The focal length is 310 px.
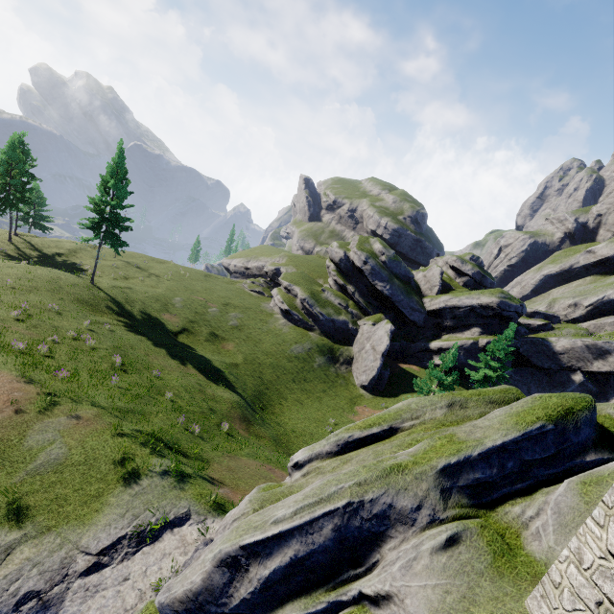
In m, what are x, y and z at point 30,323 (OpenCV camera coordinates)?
(-19.88, 1.21, 22.05)

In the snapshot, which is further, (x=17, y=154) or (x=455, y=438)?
(x=17, y=154)

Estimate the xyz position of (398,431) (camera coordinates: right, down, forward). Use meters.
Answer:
(2.56, 3.48, 8.59)

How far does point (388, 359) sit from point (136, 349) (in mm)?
32178

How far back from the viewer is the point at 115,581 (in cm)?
898

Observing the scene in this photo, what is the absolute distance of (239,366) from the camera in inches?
1325

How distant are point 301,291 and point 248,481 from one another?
33460 mm

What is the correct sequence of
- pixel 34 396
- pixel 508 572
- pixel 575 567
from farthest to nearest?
pixel 34 396 → pixel 508 572 → pixel 575 567

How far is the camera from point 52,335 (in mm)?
21781

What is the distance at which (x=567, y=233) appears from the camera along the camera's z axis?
7000 cm

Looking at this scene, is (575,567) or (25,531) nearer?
(575,567)

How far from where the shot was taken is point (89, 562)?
9344 millimetres

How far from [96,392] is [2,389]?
12.6 ft

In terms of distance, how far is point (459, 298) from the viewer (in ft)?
136

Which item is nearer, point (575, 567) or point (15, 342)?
point (575, 567)

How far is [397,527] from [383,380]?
3388 cm

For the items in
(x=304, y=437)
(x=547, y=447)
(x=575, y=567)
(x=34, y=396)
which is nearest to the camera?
(x=575, y=567)

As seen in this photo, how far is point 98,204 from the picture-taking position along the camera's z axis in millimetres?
31672

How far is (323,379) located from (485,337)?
69.2 ft

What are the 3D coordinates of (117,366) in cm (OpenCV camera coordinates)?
(-1373, 435, 2225)

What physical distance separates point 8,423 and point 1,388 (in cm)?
245

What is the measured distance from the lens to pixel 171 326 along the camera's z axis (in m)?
34.3

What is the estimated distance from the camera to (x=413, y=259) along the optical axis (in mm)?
68188
